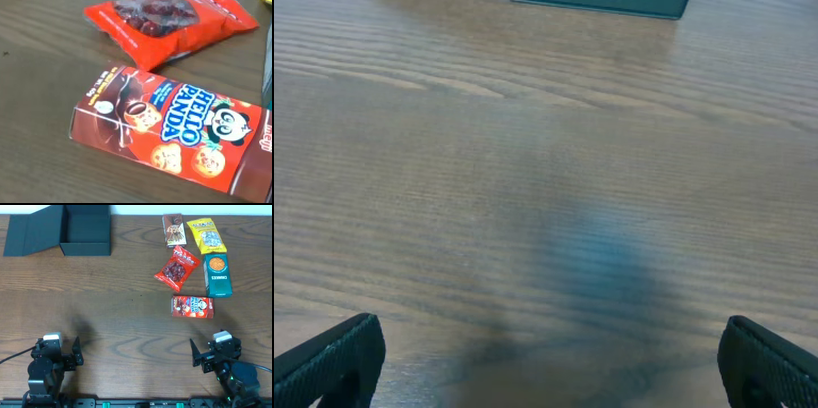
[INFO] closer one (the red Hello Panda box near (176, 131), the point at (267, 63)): The red Hello Panda box near (176, 131)
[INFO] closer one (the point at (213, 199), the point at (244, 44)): The point at (213, 199)
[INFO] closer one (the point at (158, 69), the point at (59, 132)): The point at (59, 132)
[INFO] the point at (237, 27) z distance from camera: 37.6 centimeters
